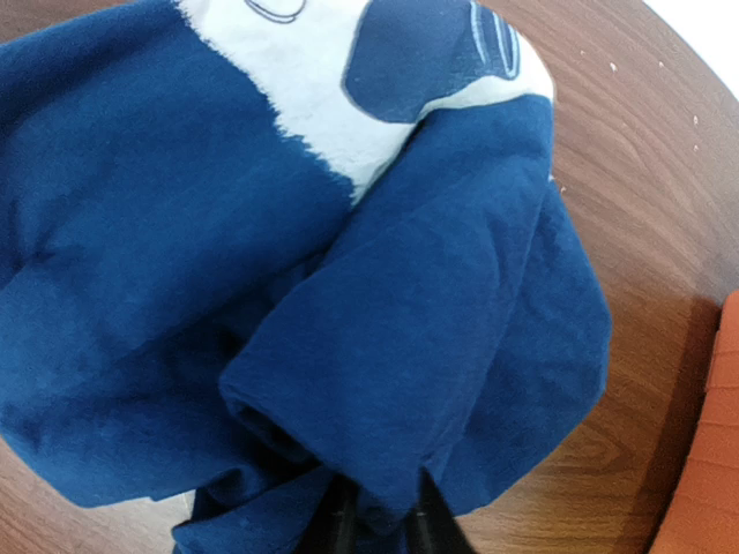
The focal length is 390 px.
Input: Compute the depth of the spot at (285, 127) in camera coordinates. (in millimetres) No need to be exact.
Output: 116 millimeters
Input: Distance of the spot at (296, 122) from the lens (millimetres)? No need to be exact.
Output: 117 millimeters
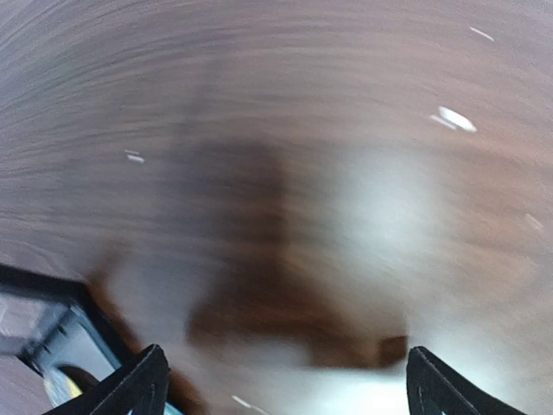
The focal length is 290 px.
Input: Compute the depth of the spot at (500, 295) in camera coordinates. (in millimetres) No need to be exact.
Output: 93 millimeters
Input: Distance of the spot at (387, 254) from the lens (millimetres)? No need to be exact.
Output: 98 millimeters
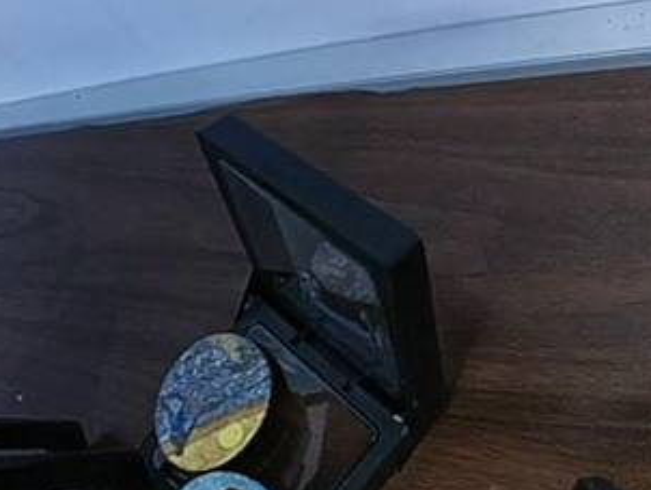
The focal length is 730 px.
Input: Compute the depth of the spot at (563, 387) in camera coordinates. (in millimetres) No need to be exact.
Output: 176 millimeters
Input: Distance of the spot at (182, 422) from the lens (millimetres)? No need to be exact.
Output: 214 millimeters
